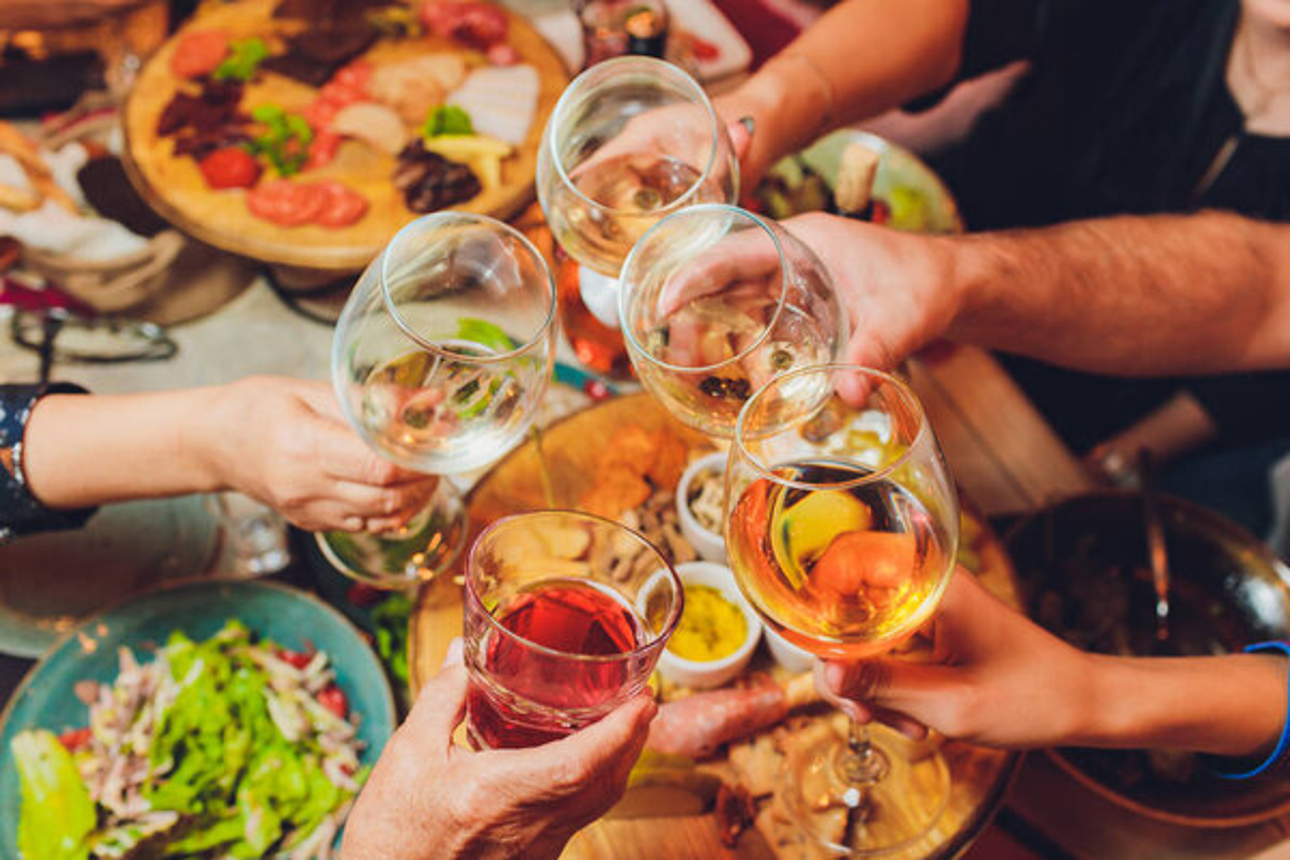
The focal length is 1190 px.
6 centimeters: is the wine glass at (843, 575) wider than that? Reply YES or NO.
YES.
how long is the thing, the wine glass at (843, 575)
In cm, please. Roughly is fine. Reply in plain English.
The physical length of the wine glass at (843, 575) comes to roughly 20 centimeters.
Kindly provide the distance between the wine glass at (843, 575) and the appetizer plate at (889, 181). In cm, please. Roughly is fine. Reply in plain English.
The vector from the wine glass at (843, 575) to the appetizer plate at (889, 181) has a length of 50 centimeters.
